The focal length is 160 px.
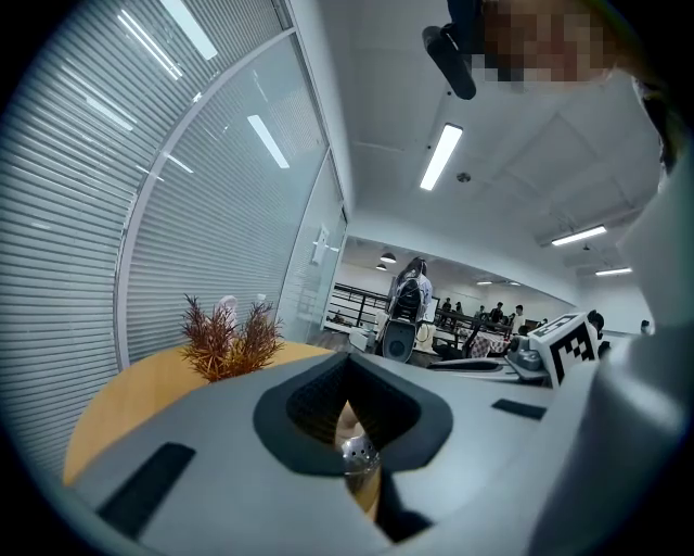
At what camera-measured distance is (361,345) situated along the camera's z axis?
2.774 m

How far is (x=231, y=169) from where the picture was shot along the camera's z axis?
0.550 meters

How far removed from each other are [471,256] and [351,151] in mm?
3354

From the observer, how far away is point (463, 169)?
7.740 feet

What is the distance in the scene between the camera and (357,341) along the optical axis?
287.8 centimetres

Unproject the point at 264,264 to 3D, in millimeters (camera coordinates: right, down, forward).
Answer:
(-541, -71, 995)

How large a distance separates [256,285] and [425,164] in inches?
132.74

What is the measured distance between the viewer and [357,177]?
112.46 inches

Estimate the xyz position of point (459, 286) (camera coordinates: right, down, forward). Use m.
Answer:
(3.700, 0.356, 4.804)

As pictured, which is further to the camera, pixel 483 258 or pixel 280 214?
pixel 483 258

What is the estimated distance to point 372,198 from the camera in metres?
3.500

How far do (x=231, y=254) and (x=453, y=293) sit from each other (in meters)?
5.788

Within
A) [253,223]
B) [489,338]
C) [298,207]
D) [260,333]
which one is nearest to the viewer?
[260,333]

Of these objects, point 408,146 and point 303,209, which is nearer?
point 303,209

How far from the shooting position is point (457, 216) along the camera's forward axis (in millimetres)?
3354

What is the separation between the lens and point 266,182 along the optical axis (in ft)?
2.599

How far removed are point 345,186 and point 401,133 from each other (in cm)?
131.6

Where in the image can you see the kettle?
[355, 457]
